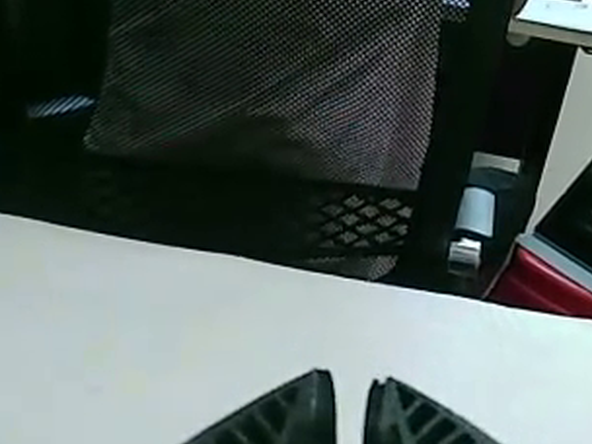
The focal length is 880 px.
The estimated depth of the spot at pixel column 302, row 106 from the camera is 83 cm.
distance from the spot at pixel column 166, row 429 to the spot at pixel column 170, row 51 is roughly 55 cm
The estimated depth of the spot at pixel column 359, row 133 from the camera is 84 cm.
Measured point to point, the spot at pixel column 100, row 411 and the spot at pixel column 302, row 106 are 52 cm apart.
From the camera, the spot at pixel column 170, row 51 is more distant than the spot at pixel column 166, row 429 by 49 cm.
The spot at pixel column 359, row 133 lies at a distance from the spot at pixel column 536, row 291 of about 75 cm.
